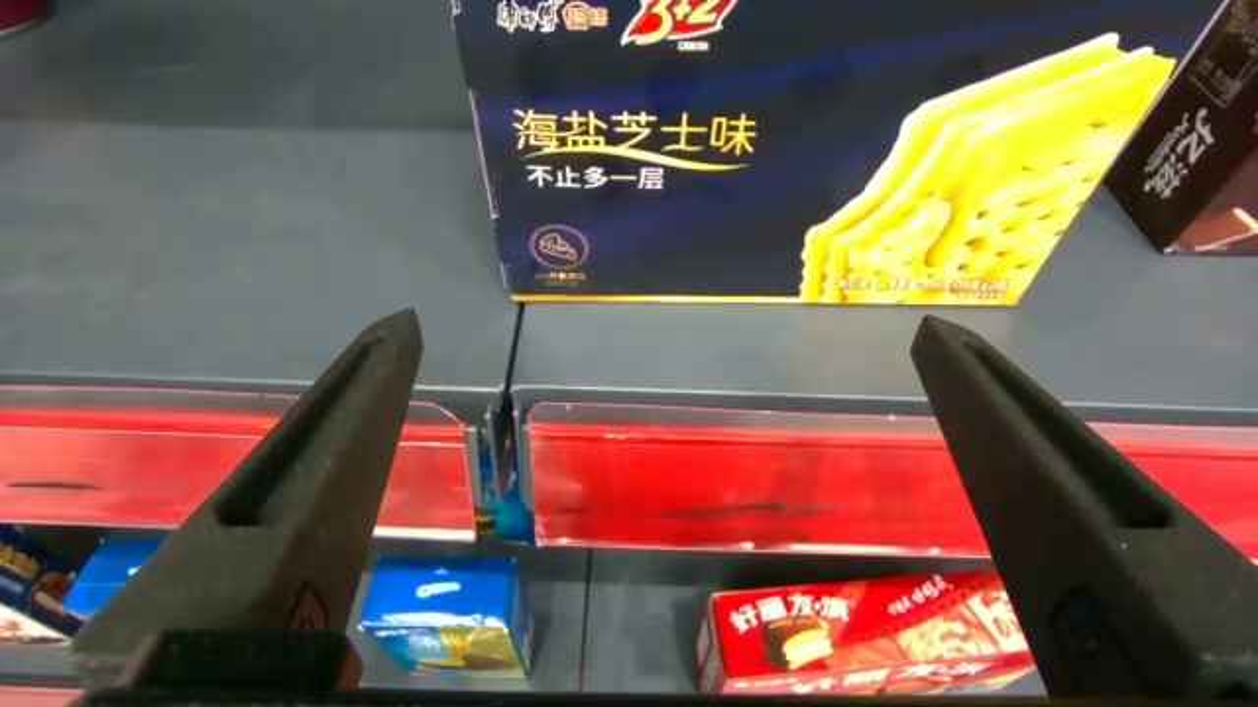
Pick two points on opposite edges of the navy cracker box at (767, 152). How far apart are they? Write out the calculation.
Real size ≈ 16.2 cm
Endpoints: (482, 152), (1117, 152)
Apparent size = 1117 − 482 = 635 px
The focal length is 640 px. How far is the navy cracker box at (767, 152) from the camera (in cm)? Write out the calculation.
Distance = focal length × real size / apparent size = 640 × 16.2 / 635 = 16.3 cm
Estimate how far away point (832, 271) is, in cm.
19.4
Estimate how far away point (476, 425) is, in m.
0.185
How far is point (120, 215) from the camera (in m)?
0.233
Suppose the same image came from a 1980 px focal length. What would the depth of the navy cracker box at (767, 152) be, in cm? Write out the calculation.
Distance = focal length × real size / apparent size = 1980 × 16.2 / 635 = 50.5 cm
